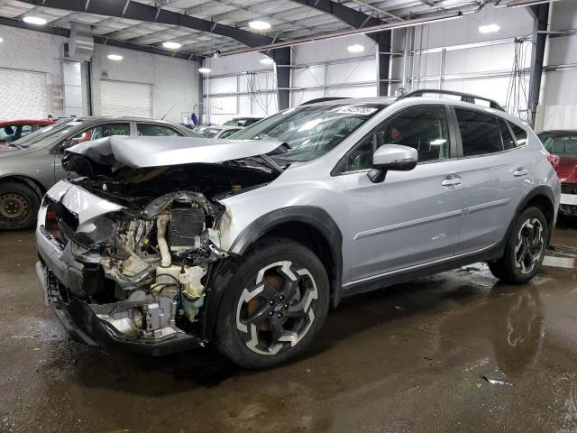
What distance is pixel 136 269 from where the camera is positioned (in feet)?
7.32

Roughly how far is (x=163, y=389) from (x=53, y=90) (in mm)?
18962

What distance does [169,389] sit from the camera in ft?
8.36

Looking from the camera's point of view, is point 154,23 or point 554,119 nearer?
point 554,119

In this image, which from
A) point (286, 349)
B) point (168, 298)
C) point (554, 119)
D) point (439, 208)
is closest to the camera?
point (168, 298)

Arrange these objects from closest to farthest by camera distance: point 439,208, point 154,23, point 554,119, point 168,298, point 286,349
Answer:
point 168,298, point 286,349, point 439,208, point 554,119, point 154,23

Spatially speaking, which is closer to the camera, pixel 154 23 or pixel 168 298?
pixel 168 298

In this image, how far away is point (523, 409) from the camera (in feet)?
8.02

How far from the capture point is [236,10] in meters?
15.0

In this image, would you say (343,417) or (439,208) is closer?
(343,417)

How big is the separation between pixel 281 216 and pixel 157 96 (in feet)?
70.5

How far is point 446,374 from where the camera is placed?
9.11ft

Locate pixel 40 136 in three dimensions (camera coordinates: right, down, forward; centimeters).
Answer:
(-343, -110, 669)

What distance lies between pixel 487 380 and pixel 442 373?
9.6 inches

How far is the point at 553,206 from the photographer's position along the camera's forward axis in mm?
4375

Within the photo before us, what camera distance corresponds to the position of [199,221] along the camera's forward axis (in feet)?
7.72

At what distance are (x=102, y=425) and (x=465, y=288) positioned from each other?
10.8ft

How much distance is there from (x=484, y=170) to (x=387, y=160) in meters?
1.24

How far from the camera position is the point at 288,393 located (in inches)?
99.3

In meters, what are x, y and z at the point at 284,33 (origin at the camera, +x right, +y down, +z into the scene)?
(-0.15, -6.65, 17.64)

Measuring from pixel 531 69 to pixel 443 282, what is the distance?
33.9 feet

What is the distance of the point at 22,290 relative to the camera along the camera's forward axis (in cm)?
404

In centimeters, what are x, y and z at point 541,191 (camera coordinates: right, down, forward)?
(217, -21, 416)
